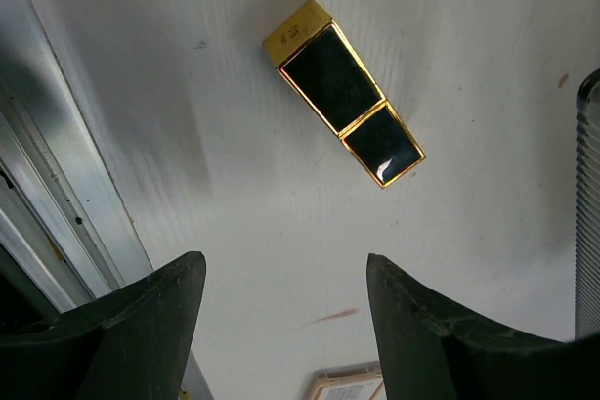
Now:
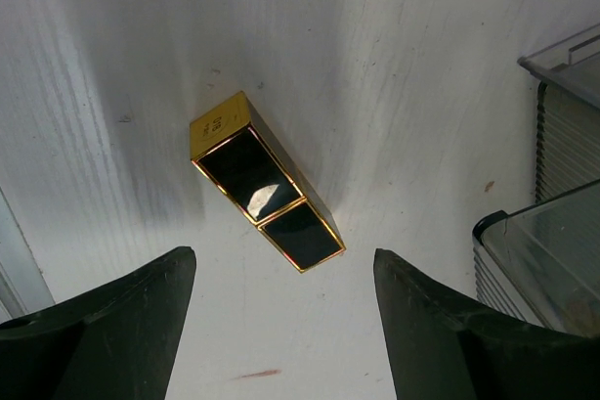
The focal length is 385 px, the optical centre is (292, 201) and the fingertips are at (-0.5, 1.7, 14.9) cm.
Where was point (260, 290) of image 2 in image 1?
[335, 222]
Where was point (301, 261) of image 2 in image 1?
[383, 175]
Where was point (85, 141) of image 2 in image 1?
[166, 72]
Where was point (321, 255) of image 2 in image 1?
[403, 166]
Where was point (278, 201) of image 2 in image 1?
[359, 107]
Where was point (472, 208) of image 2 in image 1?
[544, 110]
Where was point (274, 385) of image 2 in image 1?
[351, 326]
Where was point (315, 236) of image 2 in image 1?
[395, 144]
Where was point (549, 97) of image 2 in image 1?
out of view
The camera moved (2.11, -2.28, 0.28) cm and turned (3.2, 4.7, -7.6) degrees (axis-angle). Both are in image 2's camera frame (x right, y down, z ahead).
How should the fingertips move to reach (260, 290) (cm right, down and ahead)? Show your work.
Match in image 1: (335, 222)
Lens distortion: small
Corrected for the turn = (335, 222) rotated by (-3.2, -4.7, 7.6) degrees = (299, 247)
Disparity in y = 247 - 290 = -43 px
Pixels from centre = 247 - 201 = 46 px
Depth = (focal length * move down - pixels from centre * move ahead) / disparity = (385 * (-2.28) - 46 * 0.28) / (-43) = (-877.8 - 12.88) / (-43) = -890.68 / (-43) = 20.7 cm
Right of the camera = (x - centre x) * depth / focal length = (260 - 292) * 20.7 / 385 = -1.7 cm
Down from the camera = (y - centre y) * depth / focal length = (290 - 201) * 20.7 / 385 = 4.8 cm
From the fingertips = (right, down, depth) - fingertips = (-1.7, 4.8, 20.7) - (-0.5, 1.7, 14.9) = (-1.2, 3.1, 5.8) cm
Is that point where the fingertips would close? no
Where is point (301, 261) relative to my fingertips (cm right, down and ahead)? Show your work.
Match in image 1: (383, 175)
Lens distortion: small
Corrected for the turn = (383, 175) rotated by (-3.2, -4.7, 7.6) degrees = (351, 207)
Disparity in y = 207 - 261 = -54 px
Pixels from centre = 207 - 201 = 6 px
Depth = (focal length * move down - pixels from centre * move ahead) / disparity = (385 * (-2.28) - 6 * 0.28) / (-54) = (-877.8 - 1.68) / (-54) = -879.48 / (-54) = 16.3 cm
Right of the camera = (x - centre x) * depth / focal length = (301 - 292) * 16.3 / 385 = 0.4 cm
Down from the camera = (y - centre y) * depth / focal length = (261 - 201) * 16.3 / 385 = 2.5 cm
From the fingertips = (right, down, depth) - fingertips = (0.4, 2.5, 16.3) - (-0.5, 1.7, 14.9) = (0.9, 0.8, 1.4) cm
Is that point where the fingertips would close? maybe
